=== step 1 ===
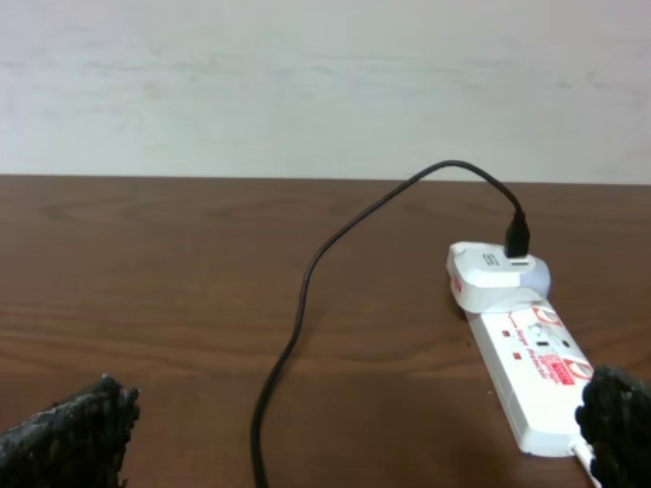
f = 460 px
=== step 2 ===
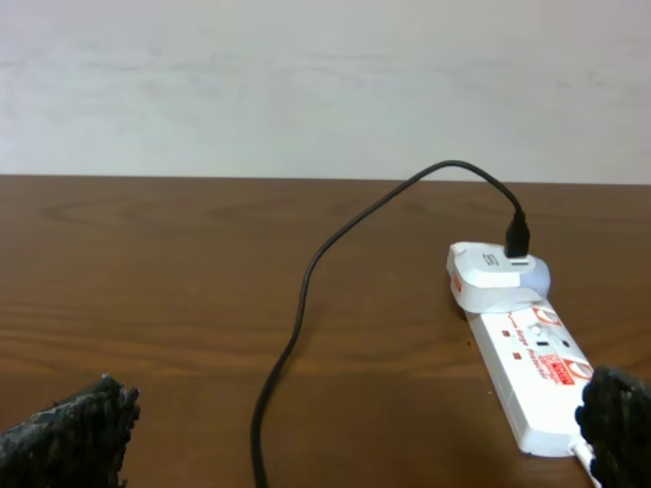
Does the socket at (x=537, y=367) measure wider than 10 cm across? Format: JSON {"result": false}
